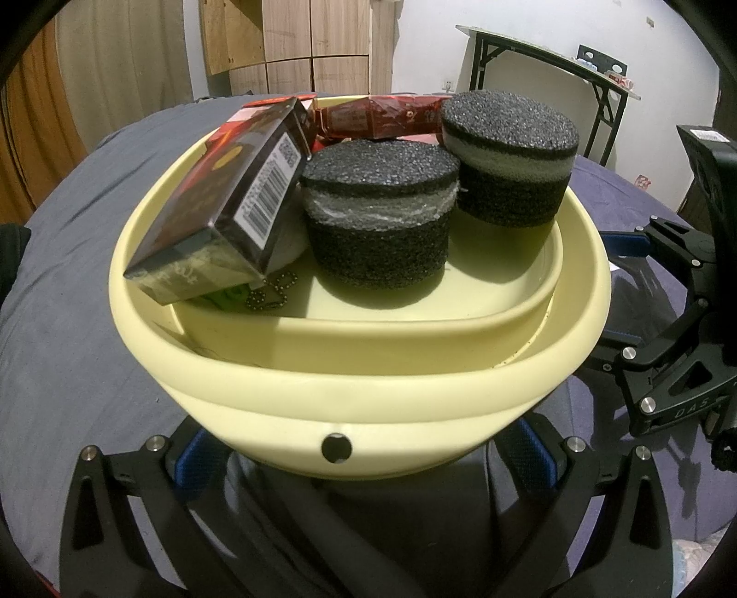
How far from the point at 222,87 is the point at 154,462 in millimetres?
2032

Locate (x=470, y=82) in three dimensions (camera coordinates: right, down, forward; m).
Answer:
(0.661, -1.343, 1.209)

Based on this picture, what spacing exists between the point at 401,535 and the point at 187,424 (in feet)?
0.249

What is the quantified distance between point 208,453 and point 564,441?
0.102 meters

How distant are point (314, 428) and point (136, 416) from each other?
0.335 feet

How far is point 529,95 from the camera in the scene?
1111mm

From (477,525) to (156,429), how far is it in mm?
129

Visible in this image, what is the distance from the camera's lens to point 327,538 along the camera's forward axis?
6.7cm

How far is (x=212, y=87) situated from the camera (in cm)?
119.3

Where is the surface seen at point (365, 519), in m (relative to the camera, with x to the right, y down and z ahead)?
(0.001, 0.070, 0.072)

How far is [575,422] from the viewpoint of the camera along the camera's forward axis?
8.9cm

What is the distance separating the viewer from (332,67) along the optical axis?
3.723 feet

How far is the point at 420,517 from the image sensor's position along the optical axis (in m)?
0.072

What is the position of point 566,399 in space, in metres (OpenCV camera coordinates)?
(0.091, 0.042, 0.095)

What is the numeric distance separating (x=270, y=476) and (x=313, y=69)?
175.8 centimetres

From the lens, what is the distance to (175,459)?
53 mm

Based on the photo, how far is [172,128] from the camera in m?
0.280

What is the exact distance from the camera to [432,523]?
7.0 cm
